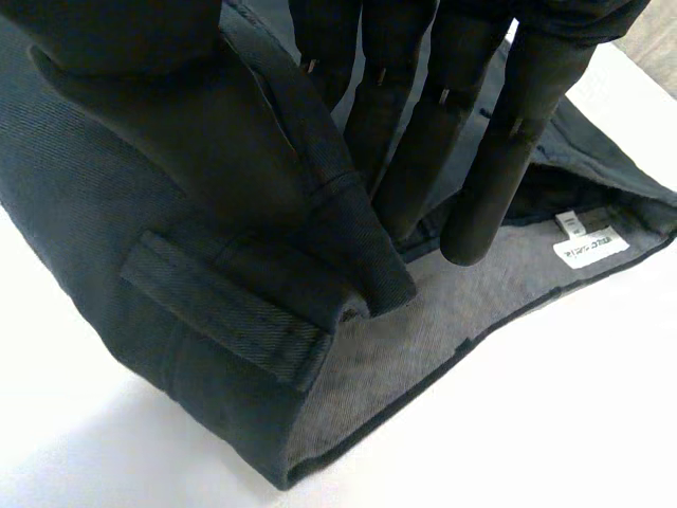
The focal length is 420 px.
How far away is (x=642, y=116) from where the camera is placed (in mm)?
482

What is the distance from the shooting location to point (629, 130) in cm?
44.6

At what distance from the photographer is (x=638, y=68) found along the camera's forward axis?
59.2cm

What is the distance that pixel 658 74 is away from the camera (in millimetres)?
587

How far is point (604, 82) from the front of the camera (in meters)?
0.497

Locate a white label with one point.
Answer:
(591, 249)

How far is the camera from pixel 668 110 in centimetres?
53.2

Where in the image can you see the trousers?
(191,350)

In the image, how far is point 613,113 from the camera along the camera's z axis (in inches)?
17.90
